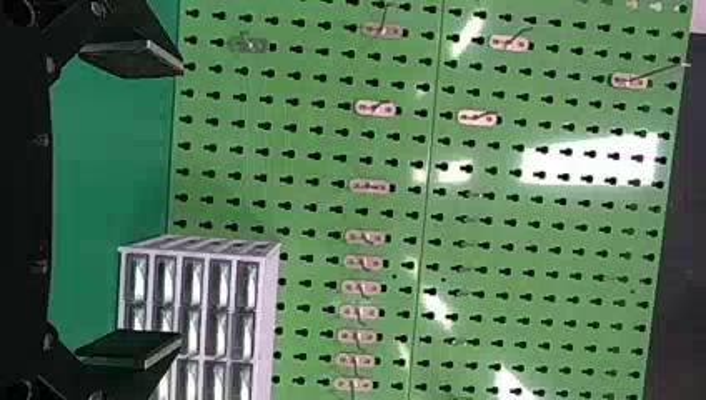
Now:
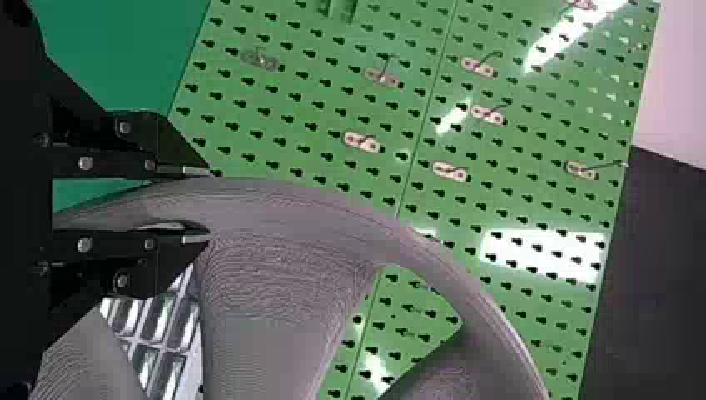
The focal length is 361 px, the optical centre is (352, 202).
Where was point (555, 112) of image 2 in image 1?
[589, 19]
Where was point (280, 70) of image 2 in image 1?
[272, 50]
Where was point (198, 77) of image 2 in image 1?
[191, 80]
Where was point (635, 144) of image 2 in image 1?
[695, 31]
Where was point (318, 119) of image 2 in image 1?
[325, 93]
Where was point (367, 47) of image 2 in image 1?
[359, 0]
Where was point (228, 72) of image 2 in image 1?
[220, 66]
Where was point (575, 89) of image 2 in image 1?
out of view
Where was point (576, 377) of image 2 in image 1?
[648, 303]
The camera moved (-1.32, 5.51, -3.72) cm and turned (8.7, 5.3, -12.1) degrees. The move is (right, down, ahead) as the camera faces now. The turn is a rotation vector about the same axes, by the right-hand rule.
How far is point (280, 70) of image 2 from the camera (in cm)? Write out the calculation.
In image 1: (272, 50)
Lens distortion: small
Corrected for the turn = (272, 50) rotated by (-8.7, -5.3, 12.1) degrees = (269, 92)
Shift in y = 92 - 70 = 22 px
Pixels from centre = 92 - 202 = -110 px
Depth = (focal length * move down - pixels from centre * move ahead) / shift = (361 * 5.51 - (-110) * (-3.72)) / 22 = (1989.11 - 409.2) / 22 = 1579.91 / 22 = 71.8 cm
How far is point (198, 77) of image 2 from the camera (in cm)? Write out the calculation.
In image 1: (191, 80)
Lens distortion: small
Corrected for the turn = (191, 80) rotated by (-8.7, -5.3, 12.1) degrees = (182, 100)
Shift in y = 100 - 77 = 23 px
Pixels from centre = 100 - 202 = -102 px
Depth = (focal length * move down - pixels from centre * move ahead) / shift = (361 * 5.51 - (-102) * (-3.72)) / 23 = (1989.11 - 379.44) / 23 = 1609.67 / 23 = 70.0 cm
